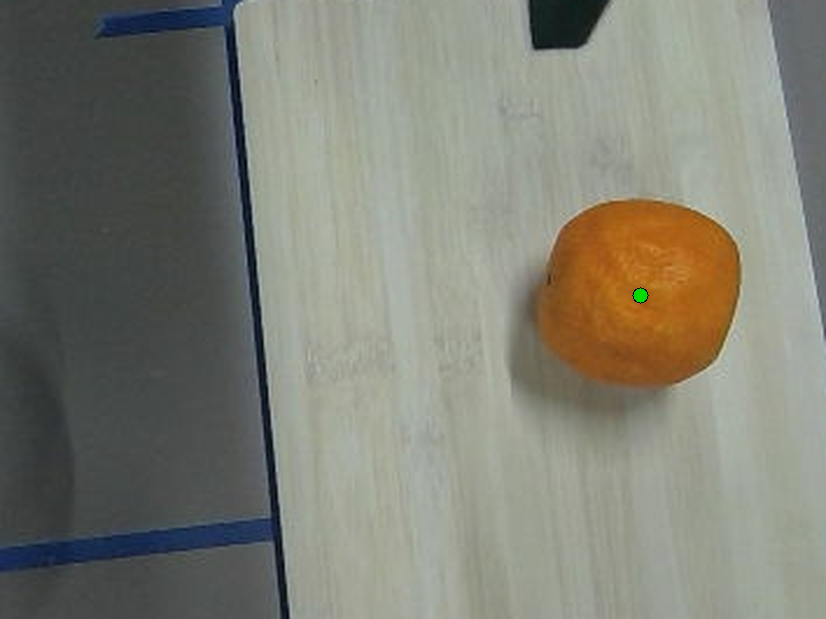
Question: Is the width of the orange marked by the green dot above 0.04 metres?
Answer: yes

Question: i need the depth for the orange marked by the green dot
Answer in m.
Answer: Roughly 0.40 metres.

